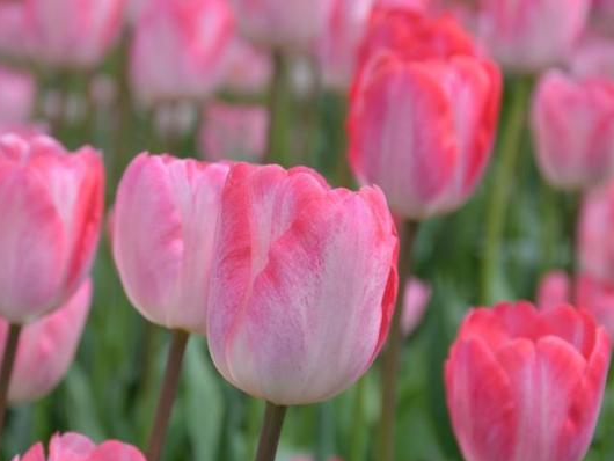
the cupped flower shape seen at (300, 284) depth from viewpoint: 646 mm
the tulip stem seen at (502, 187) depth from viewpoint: 1164 mm
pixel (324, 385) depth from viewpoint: 657 mm
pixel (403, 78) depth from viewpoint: 843 mm
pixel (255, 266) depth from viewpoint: 651 mm
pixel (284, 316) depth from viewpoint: 648 mm
